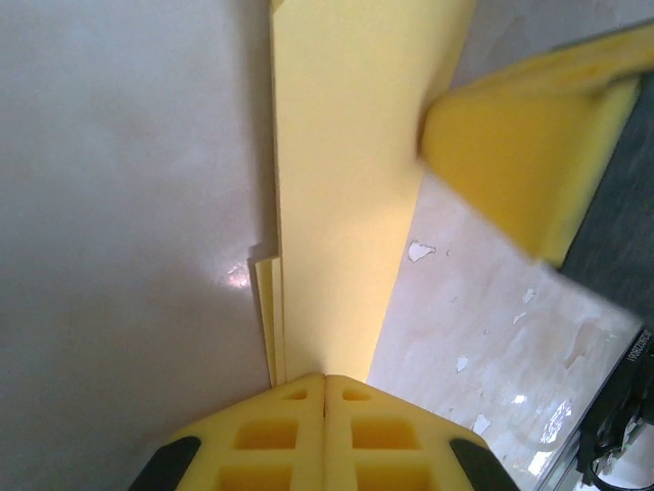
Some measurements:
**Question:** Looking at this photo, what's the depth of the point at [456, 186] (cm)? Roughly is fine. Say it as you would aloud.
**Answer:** Nine centimetres

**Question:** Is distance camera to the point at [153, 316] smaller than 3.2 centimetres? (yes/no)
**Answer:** No

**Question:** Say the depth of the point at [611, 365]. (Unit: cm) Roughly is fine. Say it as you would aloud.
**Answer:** Twenty-nine centimetres

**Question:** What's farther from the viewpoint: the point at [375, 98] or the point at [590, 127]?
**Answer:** The point at [375, 98]

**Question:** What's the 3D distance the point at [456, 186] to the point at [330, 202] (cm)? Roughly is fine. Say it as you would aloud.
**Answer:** Three centimetres

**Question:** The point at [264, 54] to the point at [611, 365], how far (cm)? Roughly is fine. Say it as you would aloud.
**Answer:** Thirty-four centimetres

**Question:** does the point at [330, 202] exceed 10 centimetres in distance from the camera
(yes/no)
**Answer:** No

